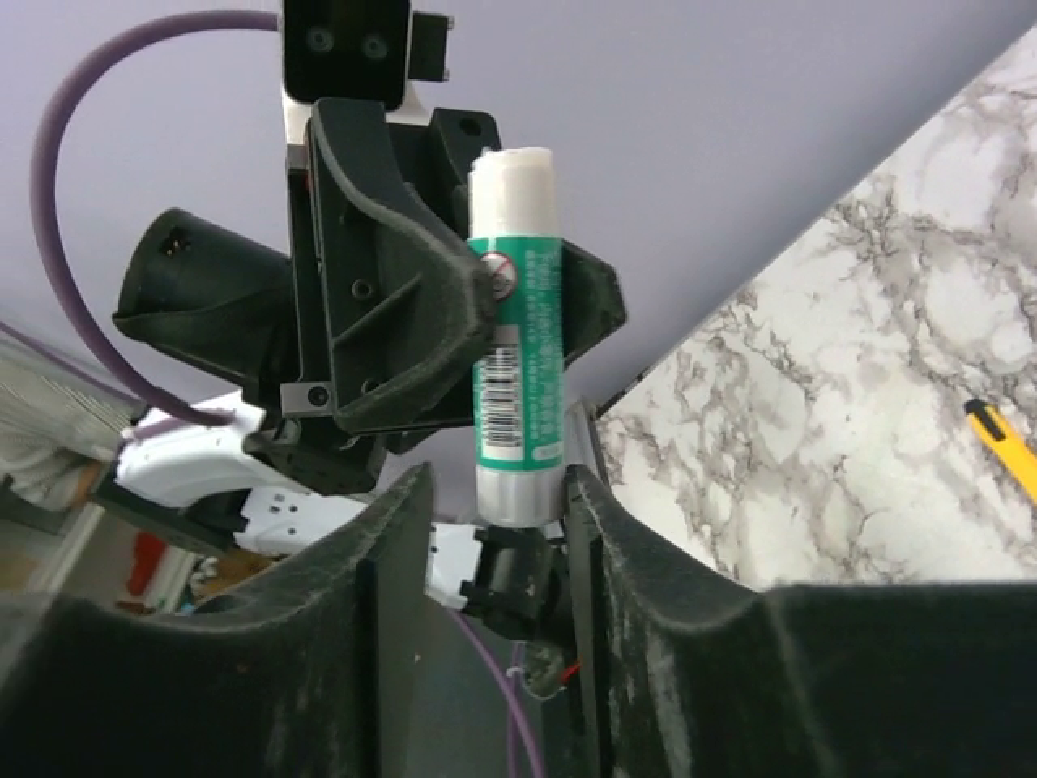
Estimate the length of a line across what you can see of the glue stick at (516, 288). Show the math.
True span ≈ 7.6 cm
Endpoints: (513, 151), (523, 527)
Span in pixels = √((523 - 513)² + (527 - 151)²) = 376 px
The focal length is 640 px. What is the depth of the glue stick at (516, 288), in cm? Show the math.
Distance = focal length × true span / span in pixels = 640 × 7.6 / 376 = 12.9 cm
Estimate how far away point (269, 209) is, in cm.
63.4
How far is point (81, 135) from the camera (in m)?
0.574
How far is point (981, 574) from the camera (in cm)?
37.3
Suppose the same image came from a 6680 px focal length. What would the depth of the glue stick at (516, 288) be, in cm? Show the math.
Distance = focal length × true span / span in pixels = 6680 × 7.6 / 376 = 135.0 cm
